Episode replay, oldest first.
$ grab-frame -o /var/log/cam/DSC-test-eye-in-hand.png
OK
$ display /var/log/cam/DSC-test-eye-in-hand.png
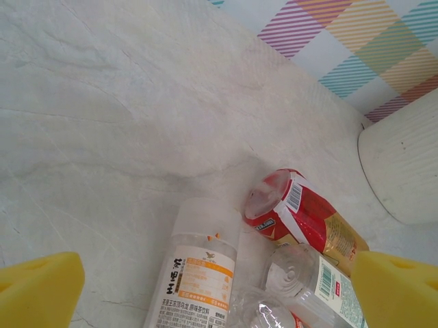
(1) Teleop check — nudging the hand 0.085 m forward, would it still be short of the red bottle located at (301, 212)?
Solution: yes
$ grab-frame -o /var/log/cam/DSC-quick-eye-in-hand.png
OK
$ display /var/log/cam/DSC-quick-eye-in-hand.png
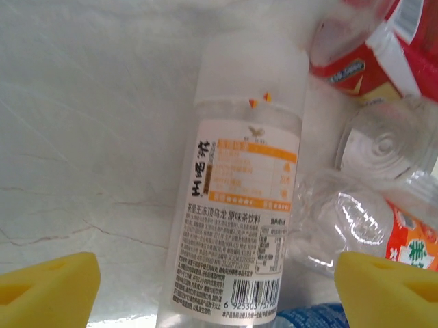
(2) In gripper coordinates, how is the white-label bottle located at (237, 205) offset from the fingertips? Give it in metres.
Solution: right by 0.008 m, up by 0.009 m, forward by 0.024 m
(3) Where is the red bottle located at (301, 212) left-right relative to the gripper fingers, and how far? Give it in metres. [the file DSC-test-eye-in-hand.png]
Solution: right by 0.084 m
